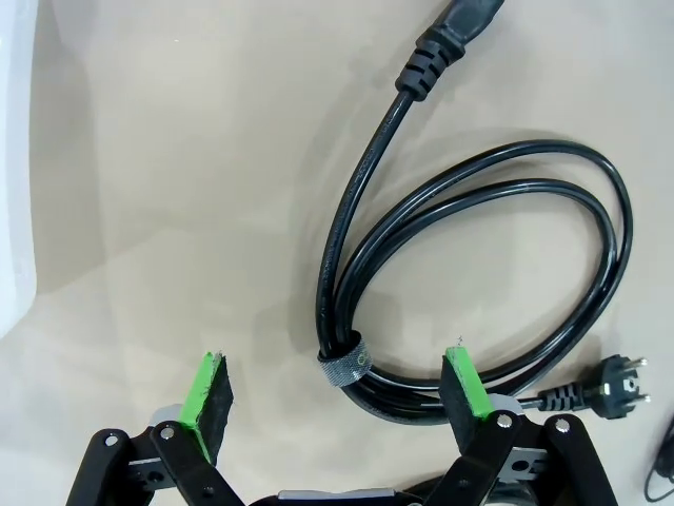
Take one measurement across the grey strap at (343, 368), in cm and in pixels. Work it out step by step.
Real size ≈ 1.9 cm
Edges: (327, 377), (369, 354)
Apparent size = √((369 - 327)² + (377 - 354)²) = 48 px
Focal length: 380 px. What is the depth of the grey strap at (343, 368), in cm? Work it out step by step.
Distance from the camera = focal length × real size / apparent size = 380 × 1.9 / 48 = 15.0 cm
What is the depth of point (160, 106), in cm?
13.0
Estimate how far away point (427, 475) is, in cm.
18.4
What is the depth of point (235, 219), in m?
0.143
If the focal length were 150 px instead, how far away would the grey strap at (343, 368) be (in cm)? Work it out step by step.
Distance from the camera = focal length × real size / apparent size = 150 × 1.9 / 48 = 5.9 cm
